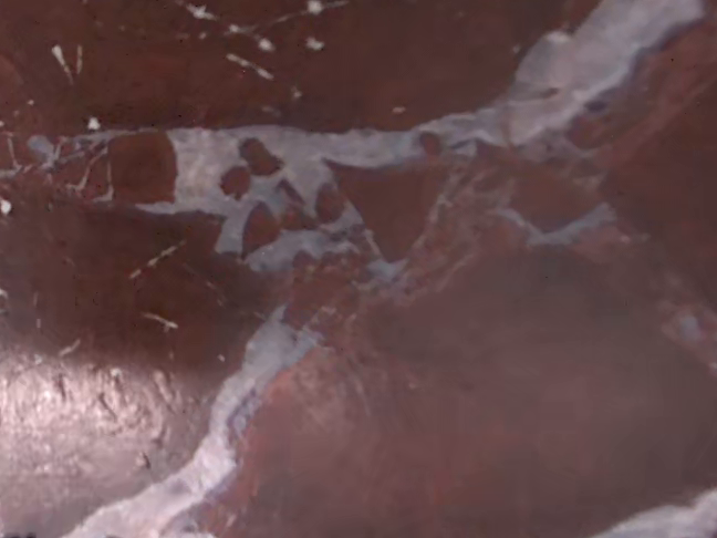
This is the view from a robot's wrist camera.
<question>What is the true 3D distance from the marble @ (x=27, y=388) to the surface at (x=114, y=19) (centimeters)? Answer in a sentence.</question>
<answer>The Euclidean distance from the marble @ (x=27, y=388) to the surface at (x=114, y=19) measures 6.2 cm.</answer>
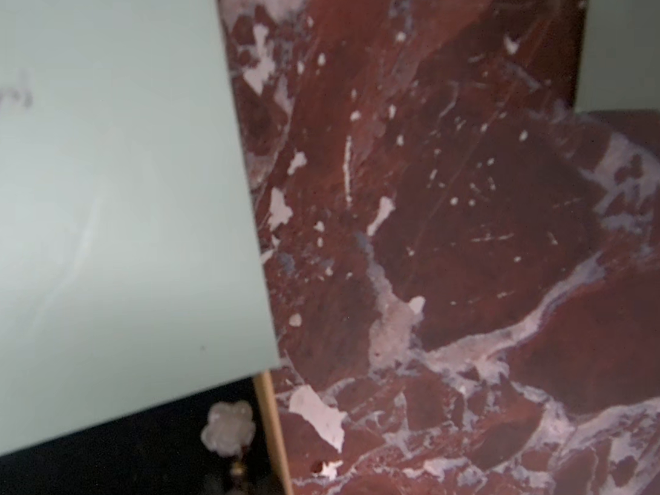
<question>What is the true 3D distance from the surface at (x=565, y=161) to the surface at (x=423, y=136) (centimeters)? Answer in a sentence.</question>
<answer>The Euclidean distance from the surface at (x=565, y=161) to the surface at (x=423, y=136) measures 4.7 cm.</answer>
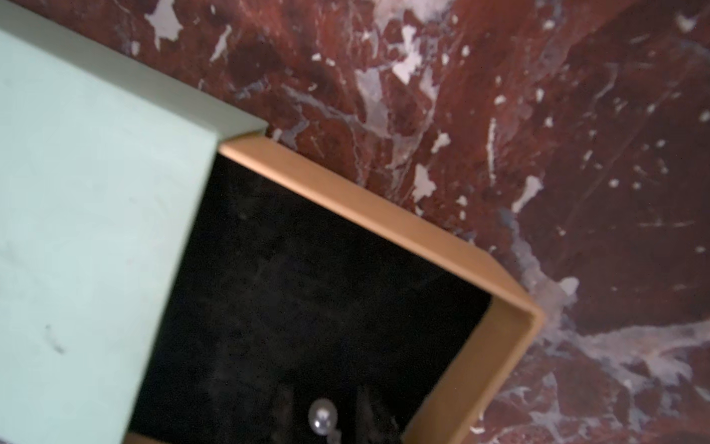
<question>What is the true 3D distance from the jewelry box @ (x=7, y=215) to the surface at (x=539, y=9) (centimeters)? Answer in a sentence.</question>
<answer>The Euclidean distance from the jewelry box @ (x=7, y=215) to the surface at (x=539, y=9) measures 12.8 cm.</answer>
